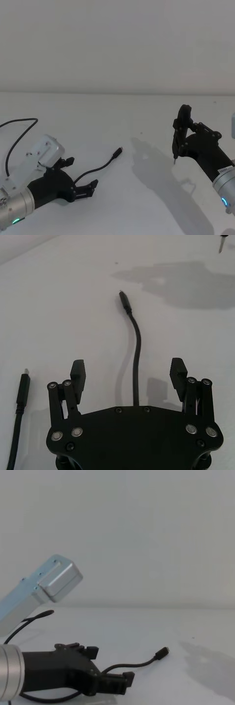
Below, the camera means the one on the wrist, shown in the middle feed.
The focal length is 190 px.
<question>What depth would a depth sensor at the camera report for the surface at column 93, row 356? Use a full sentence.</question>
<answer>In this image, the depth of the surface at column 93, row 356 is roughly 21.7 cm.</answer>
<question>what depth is the surface at column 206, row 330 at
Use a full sentence.</question>
<answer>The scene depth at the surface at column 206, row 330 is 20.6 cm.</answer>
<question>What's the z-distance of the surface at column 66, row 300 from the camera? Use a full sentence.</question>
<answer>The camera sees the surface at column 66, row 300 at a depth of 27.5 cm.</answer>
<question>Find the depth of the surface at column 218, row 317. Use a full sentence.</question>
<answer>The scene depth at the surface at column 218, row 317 is 21.1 cm.</answer>
<question>At what distance from the camera does the surface at column 19, row 246 appear? Use a full sentence.</question>
<answer>Seen from the camera, the surface at column 19, row 246 lies at a depth of 38.5 cm.</answer>
